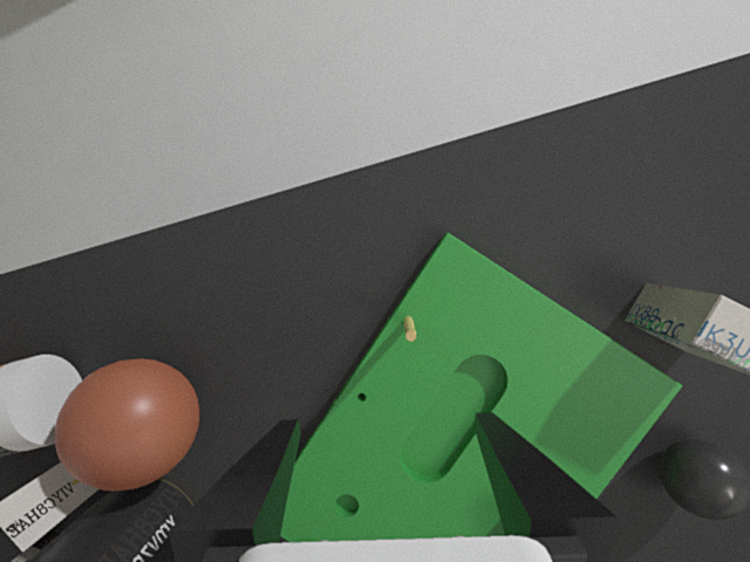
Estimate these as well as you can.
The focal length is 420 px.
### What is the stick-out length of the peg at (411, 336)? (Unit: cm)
4

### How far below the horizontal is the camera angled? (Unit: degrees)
84

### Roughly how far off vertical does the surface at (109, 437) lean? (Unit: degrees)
68

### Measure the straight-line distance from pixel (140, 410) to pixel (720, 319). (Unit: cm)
27

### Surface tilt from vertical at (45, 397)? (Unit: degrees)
0

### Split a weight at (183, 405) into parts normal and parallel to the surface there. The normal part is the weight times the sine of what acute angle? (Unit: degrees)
6

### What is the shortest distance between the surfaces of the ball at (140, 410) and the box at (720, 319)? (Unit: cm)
25

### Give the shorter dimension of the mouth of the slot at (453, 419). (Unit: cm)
3

